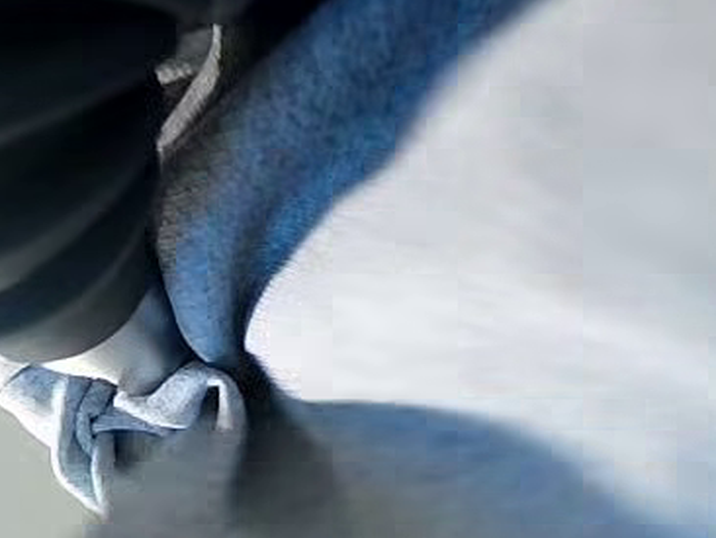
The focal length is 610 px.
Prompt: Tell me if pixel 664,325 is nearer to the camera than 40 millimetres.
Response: no

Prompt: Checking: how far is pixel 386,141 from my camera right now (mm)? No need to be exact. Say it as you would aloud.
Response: eighty-seven millimetres

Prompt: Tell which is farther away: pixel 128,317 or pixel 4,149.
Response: pixel 128,317

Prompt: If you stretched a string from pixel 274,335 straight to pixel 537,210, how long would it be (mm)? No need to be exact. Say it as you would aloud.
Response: forty-four millimetres

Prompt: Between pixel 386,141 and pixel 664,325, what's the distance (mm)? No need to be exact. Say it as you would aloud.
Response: forty-five millimetres

